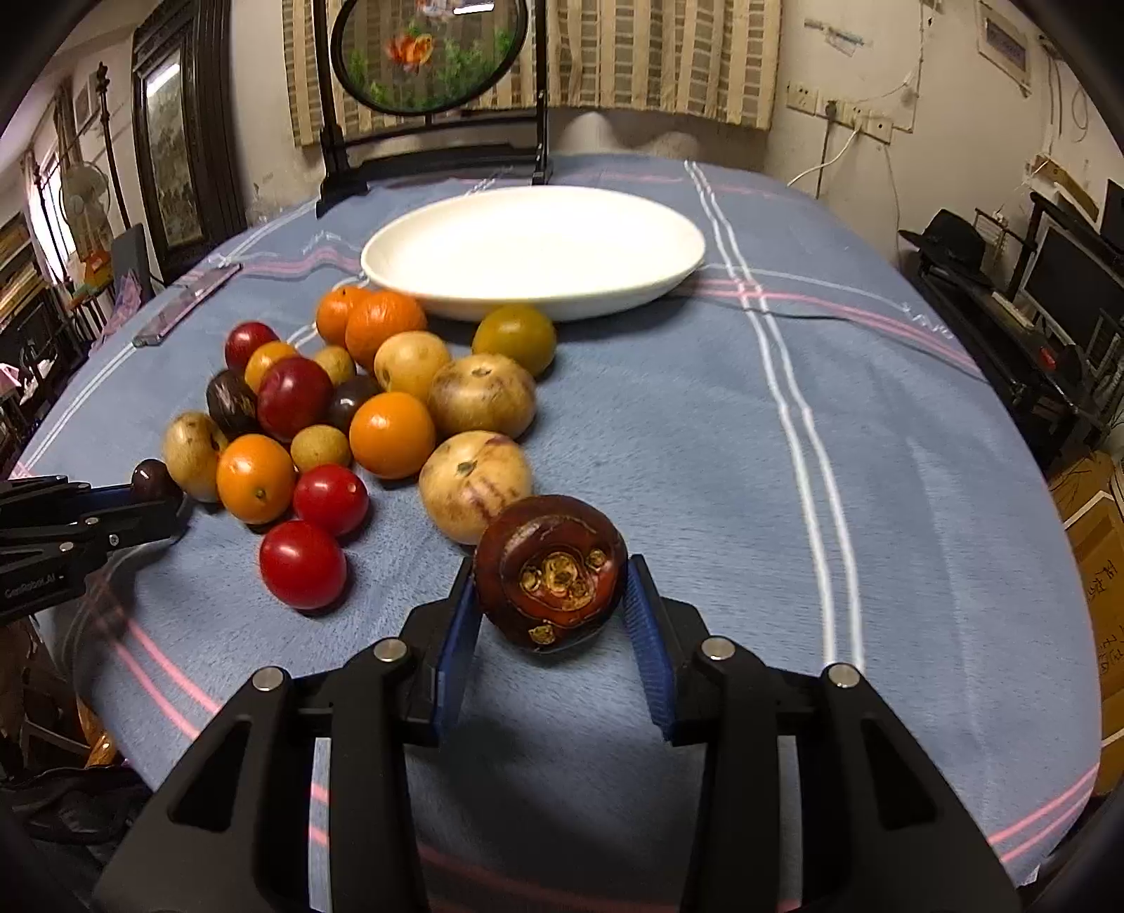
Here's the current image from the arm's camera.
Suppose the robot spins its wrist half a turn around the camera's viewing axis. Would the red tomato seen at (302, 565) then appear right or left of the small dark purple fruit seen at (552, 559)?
right
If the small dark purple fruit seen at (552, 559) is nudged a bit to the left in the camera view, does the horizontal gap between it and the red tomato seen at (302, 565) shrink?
yes
